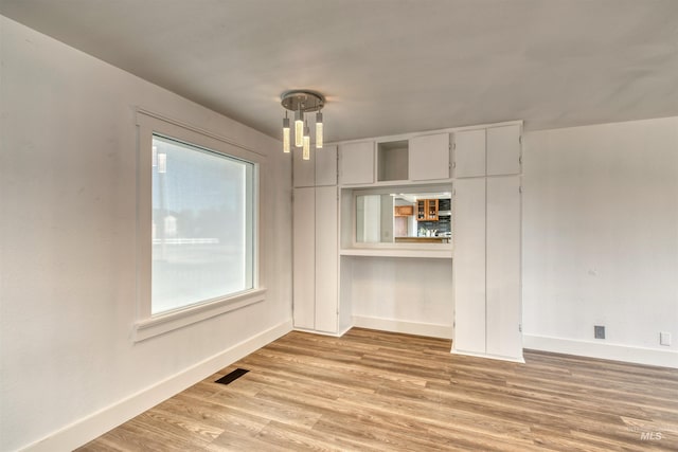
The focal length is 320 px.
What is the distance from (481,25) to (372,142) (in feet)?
6.91

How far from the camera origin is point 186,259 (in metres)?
2.75

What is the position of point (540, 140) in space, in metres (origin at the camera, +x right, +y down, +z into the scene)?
(2.21, -0.94, 3.48)

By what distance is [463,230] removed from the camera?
3.38 m

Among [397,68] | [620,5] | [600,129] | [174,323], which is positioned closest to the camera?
[620,5]

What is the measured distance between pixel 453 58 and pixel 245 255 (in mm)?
2655

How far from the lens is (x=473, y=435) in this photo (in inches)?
80.3

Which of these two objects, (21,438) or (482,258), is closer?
(21,438)

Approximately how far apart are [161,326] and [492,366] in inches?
116

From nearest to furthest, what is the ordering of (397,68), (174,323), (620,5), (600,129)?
(620,5), (397,68), (174,323), (600,129)

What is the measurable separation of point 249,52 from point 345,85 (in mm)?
743

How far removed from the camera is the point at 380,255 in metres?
3.79

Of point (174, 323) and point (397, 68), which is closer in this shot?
point (397, 68)

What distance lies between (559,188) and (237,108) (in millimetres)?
3390

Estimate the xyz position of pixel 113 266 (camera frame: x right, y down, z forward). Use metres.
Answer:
(-1.51, 0.27, 2.14)

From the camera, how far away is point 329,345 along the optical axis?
3623 mm

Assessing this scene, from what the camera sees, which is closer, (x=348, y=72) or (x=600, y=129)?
(x=348, y=72)

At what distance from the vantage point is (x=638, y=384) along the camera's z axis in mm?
2697

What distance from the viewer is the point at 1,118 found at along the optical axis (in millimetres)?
1638

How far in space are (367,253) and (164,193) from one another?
2.24 metres

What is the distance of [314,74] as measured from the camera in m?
2.23

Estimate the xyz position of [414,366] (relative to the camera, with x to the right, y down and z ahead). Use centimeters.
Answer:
(73, 136, 306)

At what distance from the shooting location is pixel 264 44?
1872 millimetres
